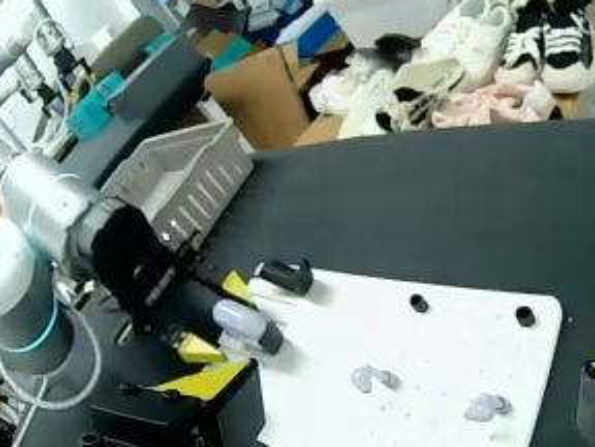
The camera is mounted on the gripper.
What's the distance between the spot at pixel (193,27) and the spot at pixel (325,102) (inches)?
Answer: Just about 138.8 in.
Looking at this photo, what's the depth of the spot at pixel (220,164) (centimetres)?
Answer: About 59.2 cm from the camera.
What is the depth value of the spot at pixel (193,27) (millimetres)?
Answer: It's 4025 mm away.
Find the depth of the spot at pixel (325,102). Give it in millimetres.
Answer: It's roughly 1122 mm from the lens.
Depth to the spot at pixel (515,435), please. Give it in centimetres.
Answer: It's 20.6 cm away.
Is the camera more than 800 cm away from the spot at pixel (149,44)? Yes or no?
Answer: No
